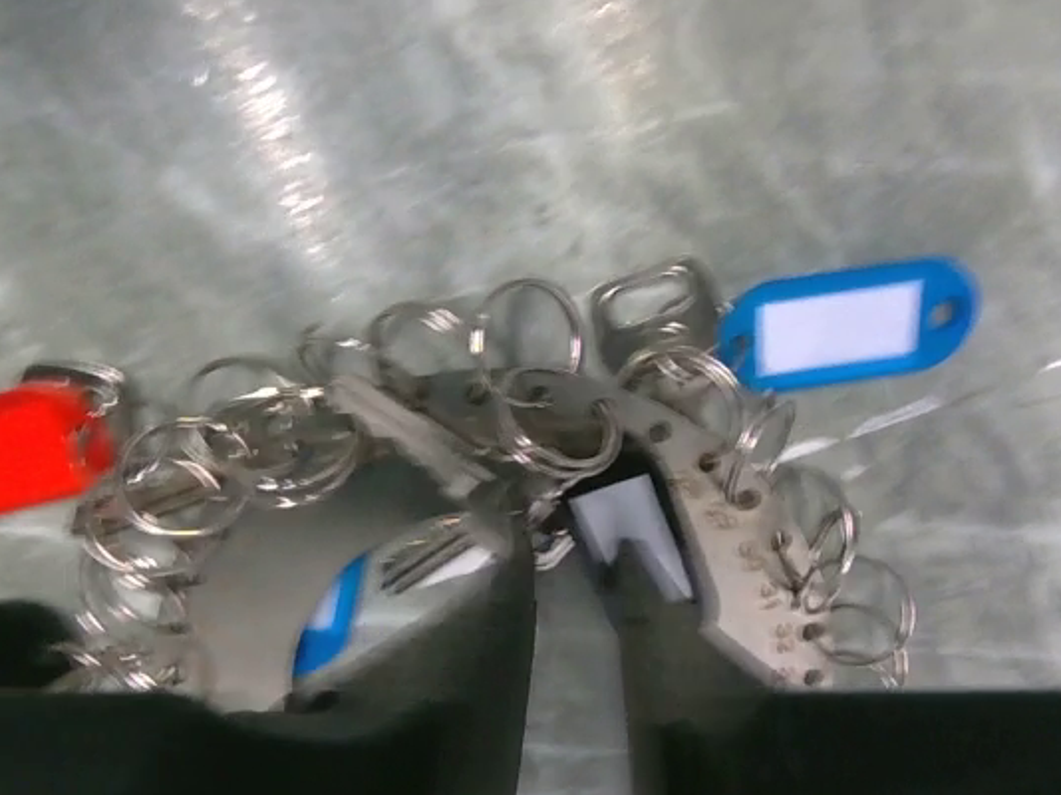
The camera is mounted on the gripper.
Question: What is the real-world size of the blue-tagged key at column 889, row 318 at its longest? (in centimeters) Just the number.
Answer: 4.9

Question: I need the width of the blue-tagged key at column 889, row 318. (in centimeters) Just the number.
Answer: 2.1

Question: What is the distance between the camera and the red key at column 32, row 444? (in centimeters) Just the number.
Answer: 14.2

Question: Along the viewing direction, how far away is the blue-tagged key at column 889, row 318? (in centimeters) Just the number.
Answer: 14.6

